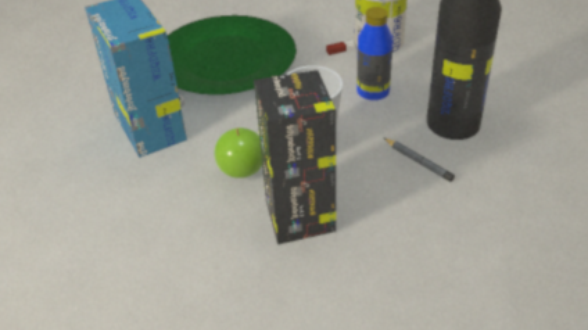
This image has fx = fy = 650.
[request] Compute the norm of the vector from the point at column 354, row 160 to the plate @ column 229, row 53. (Unit: cm) Tell me briefly.
[reply] Around 31 cm.
[request] I'm wondering how far the point at column 79, row 38 is from the bottle @ column 375, row 56. (Unit: cm) Tell me briefly.
[reply] I'd say 50 cm.
[request] Compute the depth of the bottle @ column 375, row 56 in camera coordinates. (Unit: cm) Tell me briefly.
[reply] Around 88 cm.
[request] Find the distance between the plate @ column 229, row 53 and the camera. (Unit: cm) Tell me briefly.
[reply] Approximately 103 cm.
